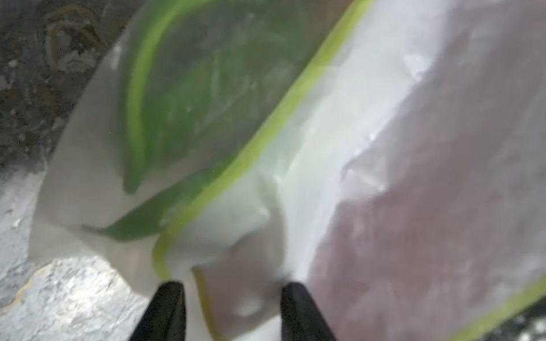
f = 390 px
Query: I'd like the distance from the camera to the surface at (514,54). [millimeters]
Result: 88 mm
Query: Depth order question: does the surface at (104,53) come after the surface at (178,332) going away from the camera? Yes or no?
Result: yes
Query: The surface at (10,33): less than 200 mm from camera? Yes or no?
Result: yes
